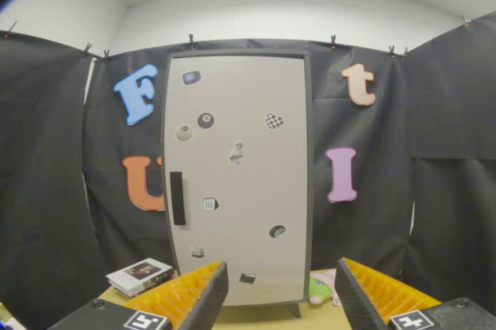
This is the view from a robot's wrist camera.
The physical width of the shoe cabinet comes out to 15.0 in.
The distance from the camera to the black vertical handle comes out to 21.9 in.
